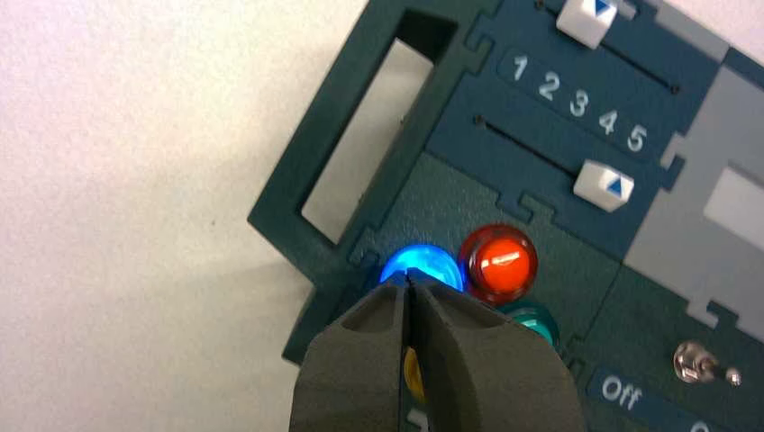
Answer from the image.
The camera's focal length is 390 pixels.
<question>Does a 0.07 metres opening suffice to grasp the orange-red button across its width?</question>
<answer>yes</answer>
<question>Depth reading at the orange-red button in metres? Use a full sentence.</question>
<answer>The orange-red button sits 0.15 metres from the camera.</answer>
